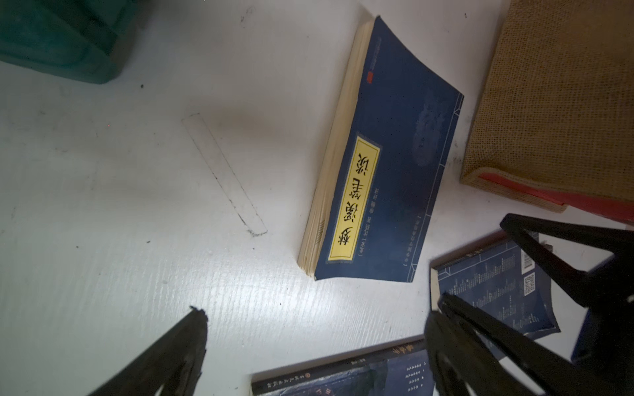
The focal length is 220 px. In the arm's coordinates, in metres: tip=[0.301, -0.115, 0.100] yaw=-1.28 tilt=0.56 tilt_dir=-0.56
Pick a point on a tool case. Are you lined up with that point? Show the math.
Tool case: at (58, 37)
Going straight down, the gripper lands at: (268, 253)
Error right in the image ≈ -0.087 m
Error up in the image ≈ 0.107 m
Image right, in the arm's axes = (cos(yaw), sin(yaw)) = (cos(-1.28), sin(-1.28)) = (0.287, -0.958)
Image up, in the arm's axes = (-sin(yaw), cos(yaw)) = (0.958, 0.287)
Move = error right × image right + error up × image up = -0.087 × (0.287, -0.958) + 0.107 × (0.958, 0.287) = (0.078, 0.114) m
New position = tip + move = (0.301, -0.115) + (0.078, 0.114) = (0.379, -0.001) m
Distance to move = √(0.078² + 0.114²) = 0.138 m
Lined up (within 0.02 m)? 0.138 ≥ 0.02, so no
